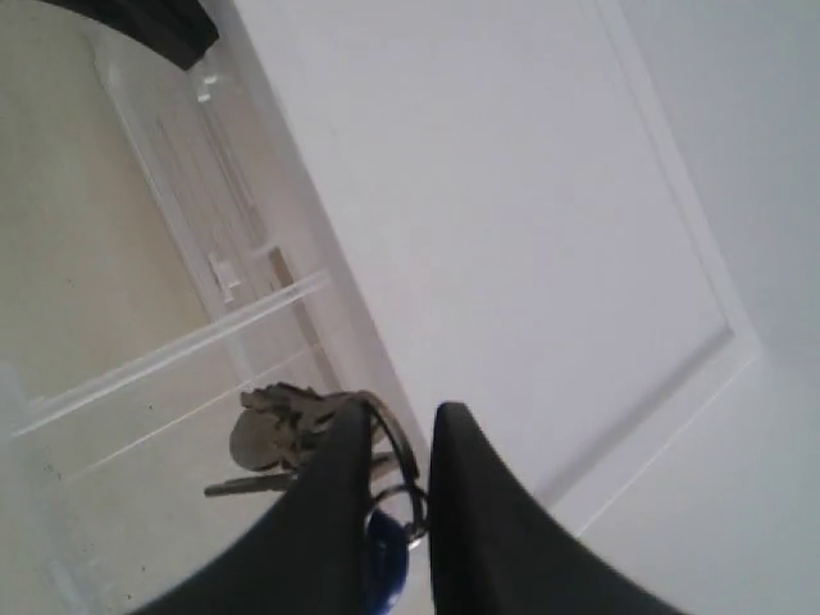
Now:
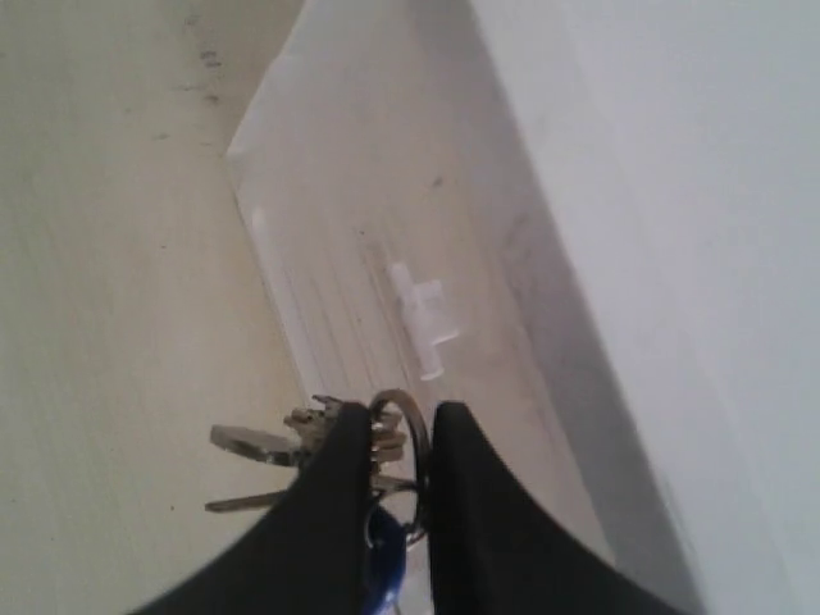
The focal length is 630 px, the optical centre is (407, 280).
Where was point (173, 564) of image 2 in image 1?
[75, 318]
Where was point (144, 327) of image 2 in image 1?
[34, 163]
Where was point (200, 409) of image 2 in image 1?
[83, 220]
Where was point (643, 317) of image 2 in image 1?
[270, 37]
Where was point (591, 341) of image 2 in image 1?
[245, 44]
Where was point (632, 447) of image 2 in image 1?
[264, 86]
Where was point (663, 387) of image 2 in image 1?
[278, 64]
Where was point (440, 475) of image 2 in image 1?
on the gripper
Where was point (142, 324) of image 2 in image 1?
[33, 161]
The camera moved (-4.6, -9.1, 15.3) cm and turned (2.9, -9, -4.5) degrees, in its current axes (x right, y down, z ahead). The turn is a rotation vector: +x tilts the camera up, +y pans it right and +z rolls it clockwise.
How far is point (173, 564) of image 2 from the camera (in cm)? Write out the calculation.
Match in image 1: (75, 318)
Lens distortion: small
Without the rotation = (75, 318) rotated by (-2.9, 9, 4.5) degrees = (189, 326)
Shift in y = 326 - 564 = -238 px
Pixels from centre = 326 - 280 = 46 px
Depth = (focal length · move down - pixels from centre · move ahead) / shift = (630 · (-9.1) - 46 · 15.3) / (-238) = (-5733 - 703.8) / (-238) = -6436.8 / (-238) = 27.0 cm
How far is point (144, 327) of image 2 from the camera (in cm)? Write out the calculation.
Match in image 1: (34, 163)
Lens distortion: small
Without the rotation = (34, 163) rotated by (-2.9, 9, 4.5) degrees = (168, 180)
Shift in y = 180 - 327 = -147 px
Pixels from centre = 180 - 280 = -100 px
Depth = (focal length · move down - pixels from centre · move ahead) / shift = (630 · (-9.1) - (-100) · 15.3) / (-147) = (-5733 - (-1530)) / (-147) = -4203 / (-147) = 28.6 cm
